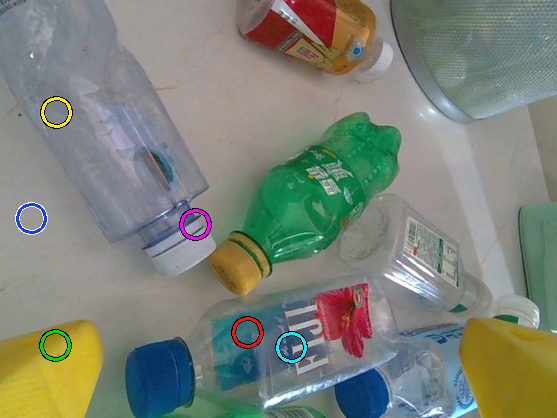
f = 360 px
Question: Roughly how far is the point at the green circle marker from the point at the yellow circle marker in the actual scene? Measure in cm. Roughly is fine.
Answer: 11 cm.

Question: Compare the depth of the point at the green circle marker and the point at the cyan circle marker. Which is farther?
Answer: The point at the cyan circle marker.

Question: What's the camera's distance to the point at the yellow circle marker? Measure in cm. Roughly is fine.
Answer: 15 cm.

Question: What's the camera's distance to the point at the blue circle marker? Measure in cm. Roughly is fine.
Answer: 17 cm.

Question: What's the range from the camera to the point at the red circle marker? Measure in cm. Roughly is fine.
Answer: 17 cm.

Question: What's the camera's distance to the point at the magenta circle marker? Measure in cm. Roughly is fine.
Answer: 18 cm.

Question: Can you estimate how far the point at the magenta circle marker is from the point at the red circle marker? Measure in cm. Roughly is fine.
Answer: 6 cm.

